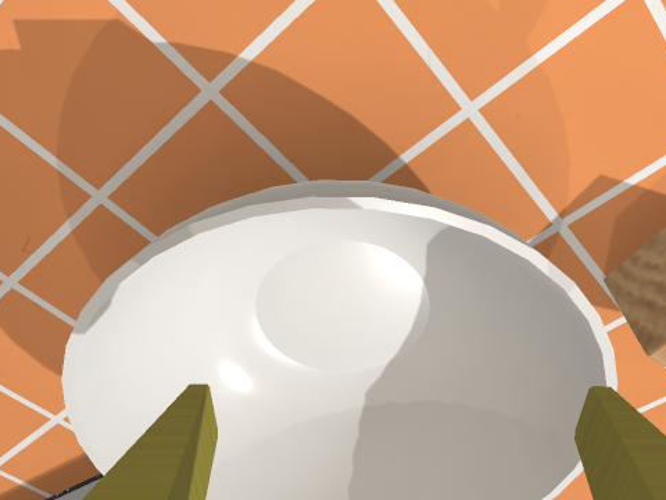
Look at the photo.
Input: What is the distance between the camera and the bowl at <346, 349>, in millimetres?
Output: 227 millimetres
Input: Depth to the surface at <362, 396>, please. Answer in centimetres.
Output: 23.8 centimetres
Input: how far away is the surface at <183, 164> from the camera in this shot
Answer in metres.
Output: 0.187 metres
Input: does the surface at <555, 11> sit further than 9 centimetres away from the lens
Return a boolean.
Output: true
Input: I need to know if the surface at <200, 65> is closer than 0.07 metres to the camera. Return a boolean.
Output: false
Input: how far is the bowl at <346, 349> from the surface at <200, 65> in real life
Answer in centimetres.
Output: 11.7 centimetres
